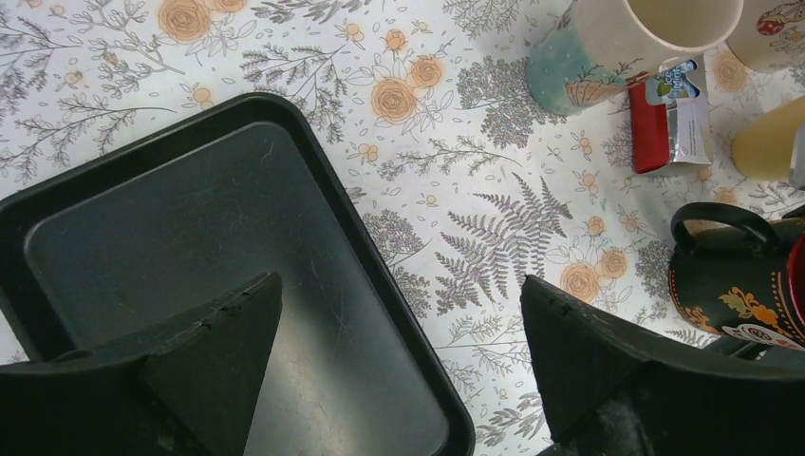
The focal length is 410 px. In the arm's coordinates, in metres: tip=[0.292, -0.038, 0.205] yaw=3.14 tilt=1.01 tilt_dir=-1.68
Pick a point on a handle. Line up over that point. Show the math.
Handle: at (733, 216)
Spot straight below the gripper: (361, 284)
Offset right in the picture: about 0.269 m
Offset up in the picture: about 0.050 m
Picture right, in the arm's axes = (cos(yaw), sin(yaw)) = (cos(3.14), sin(3.14)) = (-1.000, 0.002)
Picture up, in the arm's axes = (-sin(yaw), cos(yaw)) = (-0.002, -1.000)
Move = offset right * picture right + offset up * picture up = 0.269 * (-1.000, 0.002) + 0.050 * (-0.002, -1.000) = (-0.269, -0.049) m
Goal = tip + move = (0.292, -0.038) + (-0.269, -0.049) = (0.023, -0.087) m
Length of the move = sqrt((-0.269)^2 + (-0.049)^2) = 0.273 m
Lined up to begin with (within 0.02 m)? 0.273 >= 0.02, so no
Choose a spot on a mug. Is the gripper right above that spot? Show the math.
Mug: at (736, 271)
Spot straight below the gripper: (361, 284)
Offset right in the picture: about 0.292 m
Offset up in the picture: about 0.010 m
Picture right, in the arm's axes = (cos(yaw), sin(yaw)) = (cos(3.14), sin(3.14)) = (-1.000, 0.002)
Picture up, in the arm's axes = (-sin(yaw), cos(yaw)) = (-0.002, -1.000)
Move = offset right * picture right + offset up * picture up = 0.292 * (-1.000, 0.002) + 0.010 * (-0.002, -1.000) = (-0.292, -0.009) m
Goal = tip + move = (0.292, -0.038) + (-0.292, -0.009) = (0.000, -0.047) m
Length of the move = sqrt((-0.292)^2 + (-0.009)^2) = 0.292 m
Lined up (within 0.02 m)? 0.292 >= 0.02, so no
